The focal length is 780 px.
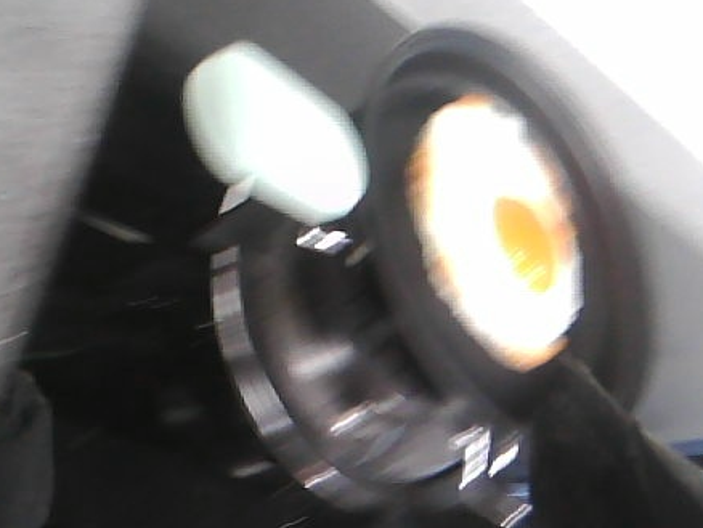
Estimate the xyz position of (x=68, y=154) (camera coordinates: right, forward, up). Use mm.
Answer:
(-102, 281, 39)

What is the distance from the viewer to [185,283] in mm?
296

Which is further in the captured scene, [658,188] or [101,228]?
[658,188]

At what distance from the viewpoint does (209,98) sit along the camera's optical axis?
0.178 m

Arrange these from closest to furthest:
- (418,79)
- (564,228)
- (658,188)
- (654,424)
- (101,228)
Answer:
(101,228)
(418,79)
(564,228)
(654,424)
(658,188)

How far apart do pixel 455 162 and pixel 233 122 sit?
0.144 m

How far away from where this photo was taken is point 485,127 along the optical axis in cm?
33.1

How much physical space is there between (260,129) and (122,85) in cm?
13.7

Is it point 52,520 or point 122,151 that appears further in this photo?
point 122,151

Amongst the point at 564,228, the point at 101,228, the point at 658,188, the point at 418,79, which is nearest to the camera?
the point at 101,228

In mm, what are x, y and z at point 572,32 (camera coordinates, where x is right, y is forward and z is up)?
(157, 571, 165)

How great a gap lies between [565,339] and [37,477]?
9.96 inches

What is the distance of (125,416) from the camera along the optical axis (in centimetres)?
26.4

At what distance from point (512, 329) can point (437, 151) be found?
74 mm

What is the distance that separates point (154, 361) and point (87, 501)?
0.052 m

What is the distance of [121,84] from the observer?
303 millimetres

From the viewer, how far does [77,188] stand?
0.278m

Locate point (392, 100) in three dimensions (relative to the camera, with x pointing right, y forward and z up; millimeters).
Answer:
(15, 285, 59)

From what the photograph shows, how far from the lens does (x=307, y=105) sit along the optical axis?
0.703 ft

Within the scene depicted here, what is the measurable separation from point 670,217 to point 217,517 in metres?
0.455

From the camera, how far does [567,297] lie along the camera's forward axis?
330 mm

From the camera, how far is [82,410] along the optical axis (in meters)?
0.255

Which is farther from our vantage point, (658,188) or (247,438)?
(658,188)
